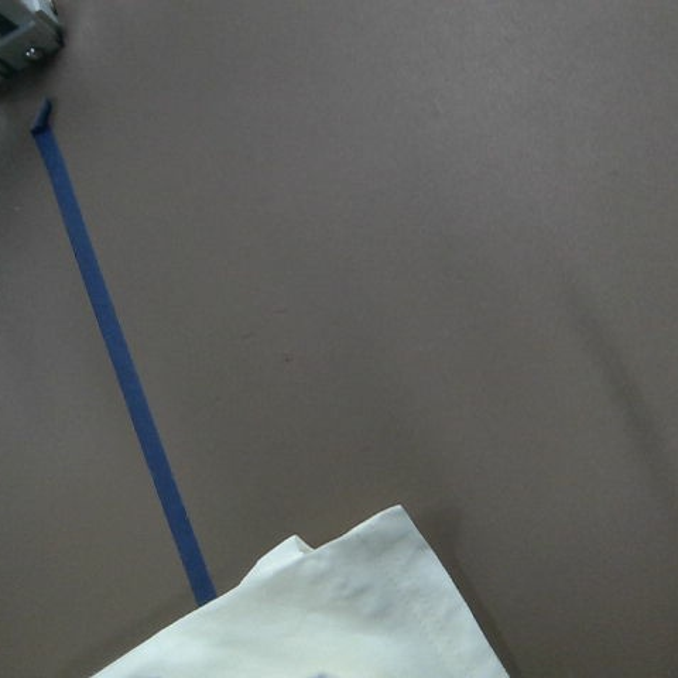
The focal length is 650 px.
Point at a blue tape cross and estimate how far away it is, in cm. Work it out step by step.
Location: (139, 408)
Edge pixels: (39, 113), (204, 601)
Apparent size = √((204 - 39)² + (601 - 113)²) = 515 px
Physical size ≈ 24.7 cm
Depth = focal length × physical size / apparent size = 650 × 24.7 / 515 = 31.2 cm
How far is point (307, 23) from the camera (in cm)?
29.6
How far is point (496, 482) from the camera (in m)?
0.26
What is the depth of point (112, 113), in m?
0.32
